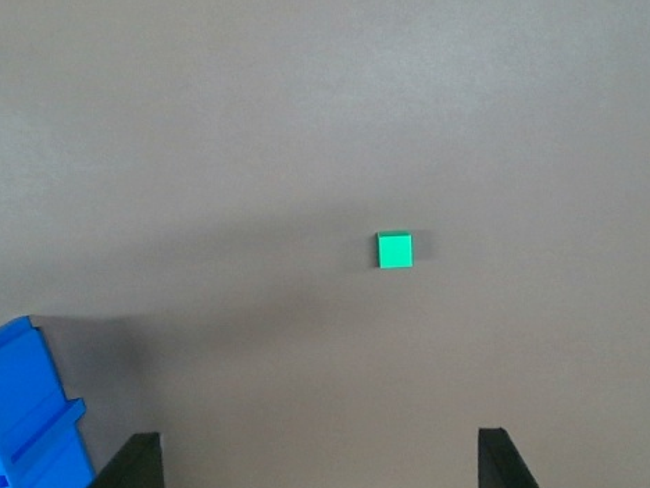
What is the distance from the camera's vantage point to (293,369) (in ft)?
2.127

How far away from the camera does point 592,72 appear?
1.840ft

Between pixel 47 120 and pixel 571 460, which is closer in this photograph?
pixel 47 120

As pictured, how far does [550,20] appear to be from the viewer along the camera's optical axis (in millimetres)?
553

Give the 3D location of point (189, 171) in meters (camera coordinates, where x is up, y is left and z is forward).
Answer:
(0.080, 0.149, 0.607)

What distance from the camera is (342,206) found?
60.6cm

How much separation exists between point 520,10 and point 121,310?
558 mm

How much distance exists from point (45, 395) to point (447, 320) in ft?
1.543

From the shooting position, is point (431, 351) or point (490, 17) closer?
point (490, 17)

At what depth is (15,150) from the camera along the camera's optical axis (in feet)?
2.011

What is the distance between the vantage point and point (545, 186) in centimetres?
58.8

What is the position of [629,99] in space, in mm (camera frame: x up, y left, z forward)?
(158, -333, 564)

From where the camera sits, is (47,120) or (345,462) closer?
(47,120)

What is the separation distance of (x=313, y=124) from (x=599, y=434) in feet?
1.683

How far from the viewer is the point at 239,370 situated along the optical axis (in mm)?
652

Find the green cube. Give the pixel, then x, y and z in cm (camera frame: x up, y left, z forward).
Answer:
[396, 248], at (-0.5, -7.8, 58.1)

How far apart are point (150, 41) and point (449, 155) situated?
0.343 metres

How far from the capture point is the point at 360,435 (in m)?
0.662
